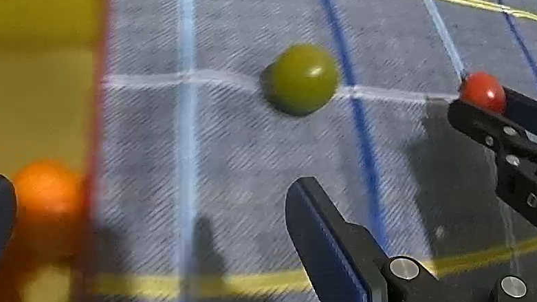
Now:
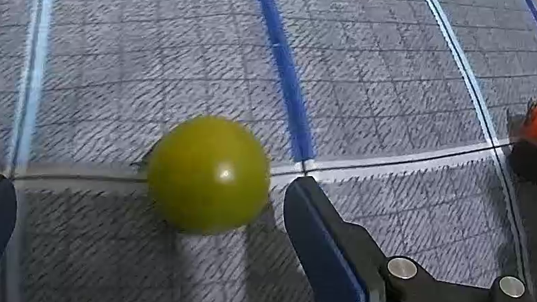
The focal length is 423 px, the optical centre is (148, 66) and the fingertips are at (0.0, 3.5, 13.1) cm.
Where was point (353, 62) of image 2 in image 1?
[379, 38]
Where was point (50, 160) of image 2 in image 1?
[208, 68]
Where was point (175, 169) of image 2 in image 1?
[288, 67]
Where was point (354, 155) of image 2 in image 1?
[381, 86]
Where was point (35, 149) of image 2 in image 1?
[197, 62]
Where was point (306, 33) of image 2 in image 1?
[350, 18]
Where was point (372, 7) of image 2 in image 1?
[392, 8]
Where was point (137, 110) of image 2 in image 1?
[256, 46]
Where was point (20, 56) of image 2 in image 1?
[176, 12]
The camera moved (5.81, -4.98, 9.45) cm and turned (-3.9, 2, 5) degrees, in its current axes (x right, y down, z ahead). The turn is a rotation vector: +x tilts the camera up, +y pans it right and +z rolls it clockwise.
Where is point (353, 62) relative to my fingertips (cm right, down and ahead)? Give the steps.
Same point in image 1: (379, 38)
Lens distortion: too large to triangulate
Estimated depth ≈ 17.0 cm
Right of the camera ≈ 9.0 cm
Down from the camera ≈ -0.2 cm
From the fingertips = (right, down, depth) - fingertips = (9.0, -0.2, 17.0) - (0.0, 3.5, 13.1) = (9.0, -3.7, 3.9) cm
Would closing now pinch that exact spot? no
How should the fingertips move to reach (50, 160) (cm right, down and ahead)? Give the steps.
Same point in image 1: (208, 68)
Lens distortion: small
With the camera's turn undone = (208, 68) rotated by (3.9, -2, -5) degrees = (192, 35)
Disparity in x = 192 - 50 = 142 px
Pixels from centre = 192 - 148 = 44 px
Depth = (focal length · move right - pixels from centre · move ahead) / disparity = (423 · 5.81 - 44 · 9.45) / 142 = (2457.63 - 415.8) / 142 = 2041.83 / 142 = 14.4 cm
Right of the camera ≈ -3.5 cm
Down from the camera ≈ 3.3 cm
From the fingertips = (right, down, depth) - fingertips = (-3.5, 3.3, 14.4) - (0.0, 3.5, 13.1) = (-3.5, -0.2, 1.3) cm
Would closing now pinch that exact spot? maybe
